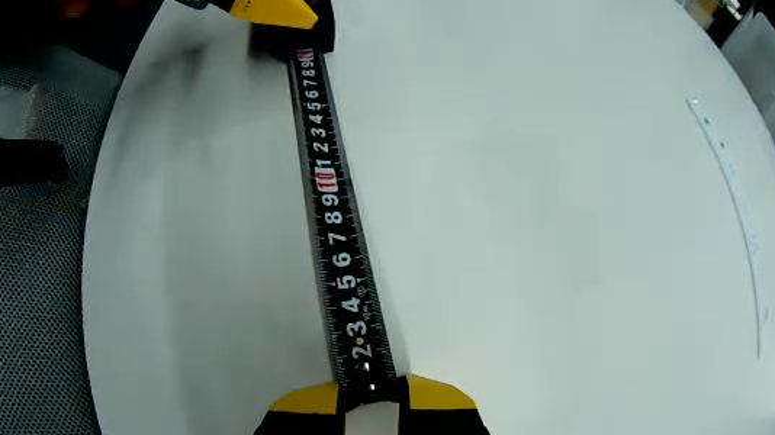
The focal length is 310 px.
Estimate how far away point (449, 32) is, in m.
0.19
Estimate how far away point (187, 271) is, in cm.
14.7
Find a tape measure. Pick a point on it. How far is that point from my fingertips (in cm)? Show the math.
Where the fingertips would meet: at (382, 368), depth ≈ 12.5 cm
Tape measure: at (356, 329), depth ≈ 11.4 cm
Forward = object depth - fingertip depth = 11.4 - 12.5 = -1.1 cm
Right of the fingertips ≈ -1.1 cm
Down from the fingertips ≈ -2.3 cm
Straight-line distance = sqrt(forward^2 + right^2 + down^2) = sqrt((-1.1)^2 + (-1.1)^2 + (-2.3)^2) = 2.8 cm
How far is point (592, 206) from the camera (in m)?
0.14
